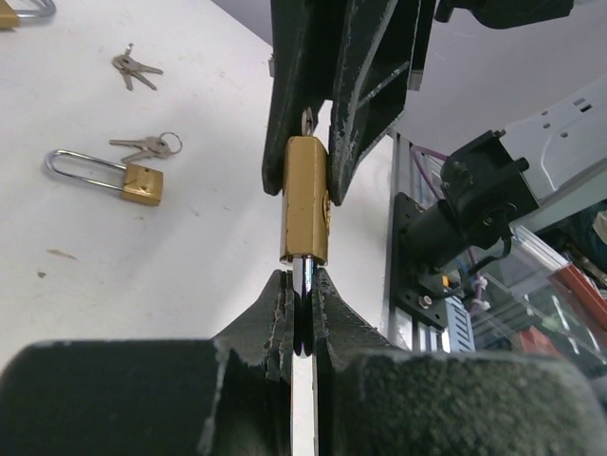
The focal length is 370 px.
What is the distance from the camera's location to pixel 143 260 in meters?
0.24

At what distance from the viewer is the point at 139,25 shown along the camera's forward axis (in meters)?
0.41

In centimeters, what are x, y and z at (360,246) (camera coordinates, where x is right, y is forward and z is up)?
(5.9, 38.8, -1.5)

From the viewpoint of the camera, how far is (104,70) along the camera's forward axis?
1.082 ft

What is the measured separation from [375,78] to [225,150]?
0.23m

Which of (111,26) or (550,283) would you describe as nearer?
(111,26)

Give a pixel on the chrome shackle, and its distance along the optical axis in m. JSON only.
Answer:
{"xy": [303, 309], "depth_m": 0.116}

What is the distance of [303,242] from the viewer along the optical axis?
4.50 inches

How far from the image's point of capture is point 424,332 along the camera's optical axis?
364 mm

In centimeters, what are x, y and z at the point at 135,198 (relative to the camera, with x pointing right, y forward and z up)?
(-11.8, 26.0, 2.4)

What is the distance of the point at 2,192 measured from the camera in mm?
215

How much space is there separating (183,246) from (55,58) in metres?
0.20

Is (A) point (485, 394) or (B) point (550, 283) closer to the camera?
(A) point (485, 394)

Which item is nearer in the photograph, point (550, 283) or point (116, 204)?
point (116, 204)

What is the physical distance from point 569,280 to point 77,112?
2.697 feet

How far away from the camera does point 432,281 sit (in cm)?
40.2

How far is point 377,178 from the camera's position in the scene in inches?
20.03

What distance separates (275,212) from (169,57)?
8.56 inches
